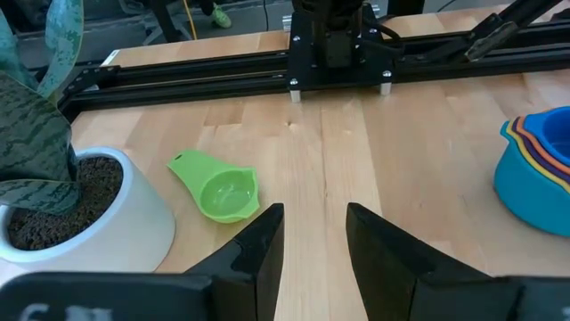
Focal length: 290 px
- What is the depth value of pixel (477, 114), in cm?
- 29.8 cm.
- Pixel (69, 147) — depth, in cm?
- 18.7 cm.
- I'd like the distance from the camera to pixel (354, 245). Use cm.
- 9.4 cm.
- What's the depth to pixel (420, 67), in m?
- 0.331 m.
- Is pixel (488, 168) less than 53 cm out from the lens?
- Yes.
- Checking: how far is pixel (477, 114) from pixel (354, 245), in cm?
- 28.1 cm.
